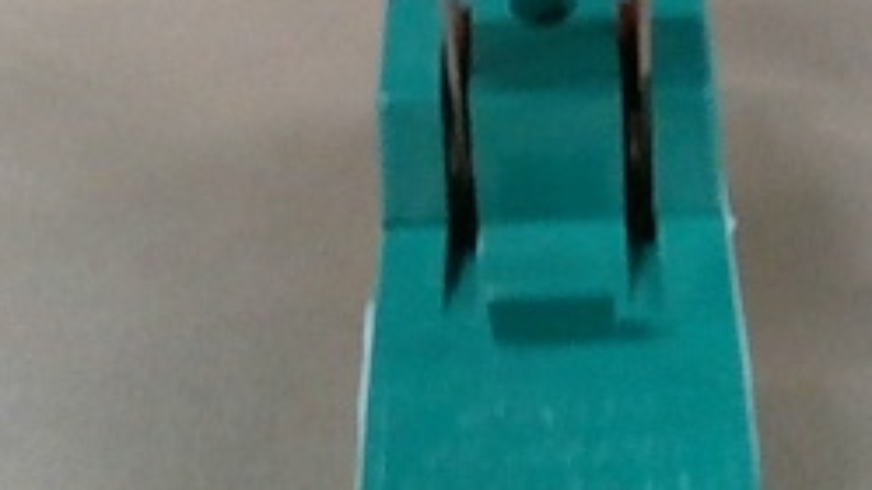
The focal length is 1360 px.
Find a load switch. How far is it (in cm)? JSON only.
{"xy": [555, 474], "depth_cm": 14.3}
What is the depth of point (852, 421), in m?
0.181
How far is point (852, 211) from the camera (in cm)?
20.6
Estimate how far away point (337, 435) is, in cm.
18.3
